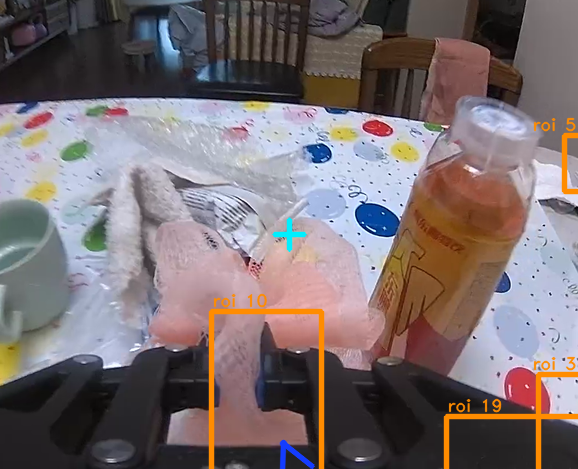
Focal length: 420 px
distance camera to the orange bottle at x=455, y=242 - 19 cm
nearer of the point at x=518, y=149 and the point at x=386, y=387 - the point at x=386, y=387
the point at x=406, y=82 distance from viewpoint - 97 cm
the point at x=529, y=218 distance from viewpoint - 42 cm
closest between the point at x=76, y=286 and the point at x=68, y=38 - the point at x=76, y=286
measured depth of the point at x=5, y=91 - 245 cm
